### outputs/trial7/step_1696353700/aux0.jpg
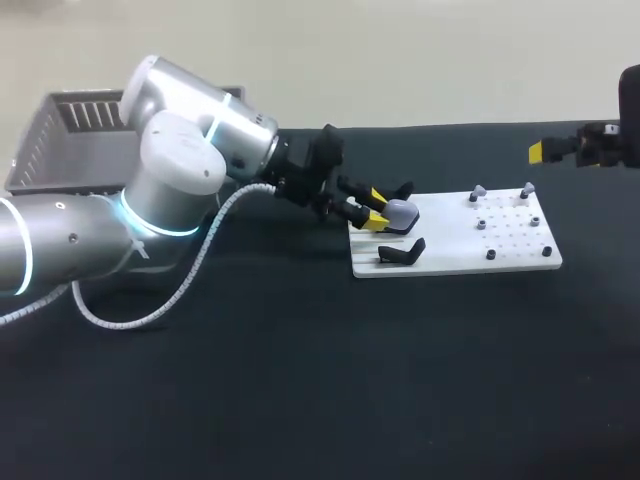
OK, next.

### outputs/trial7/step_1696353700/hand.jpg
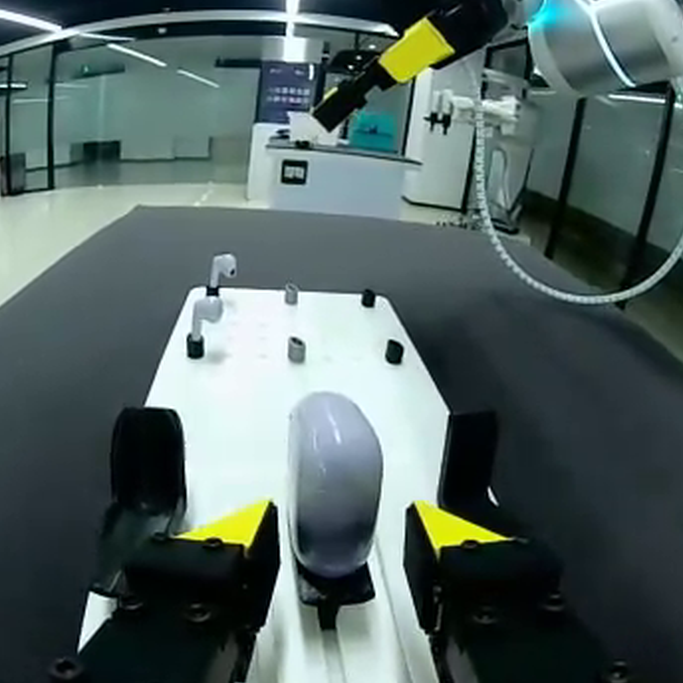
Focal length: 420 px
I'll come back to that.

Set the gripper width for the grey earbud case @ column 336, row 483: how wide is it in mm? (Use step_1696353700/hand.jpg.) 22
